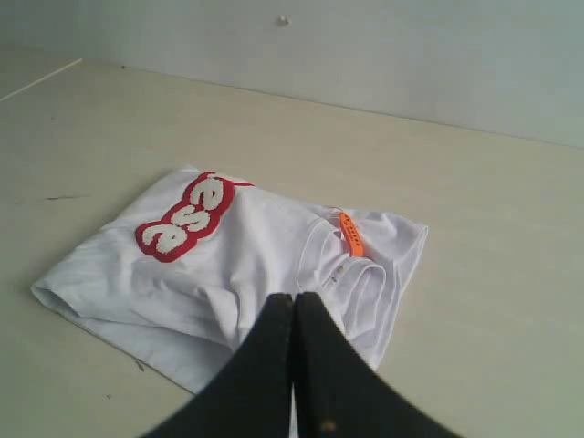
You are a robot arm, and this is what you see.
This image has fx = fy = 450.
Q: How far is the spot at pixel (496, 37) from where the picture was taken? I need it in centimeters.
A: Maybe 53.4 centimeters.
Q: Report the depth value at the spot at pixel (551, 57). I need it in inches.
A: Roughly 20.4 inches.
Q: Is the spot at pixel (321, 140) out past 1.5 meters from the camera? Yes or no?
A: no
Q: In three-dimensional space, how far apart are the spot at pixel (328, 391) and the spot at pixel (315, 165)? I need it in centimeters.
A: ~52.7 centimeters
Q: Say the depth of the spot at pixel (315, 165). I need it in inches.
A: It's about 23.4 inches away.
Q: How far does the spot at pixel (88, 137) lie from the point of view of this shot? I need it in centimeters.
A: Somewhere near 70.2 centimeters.
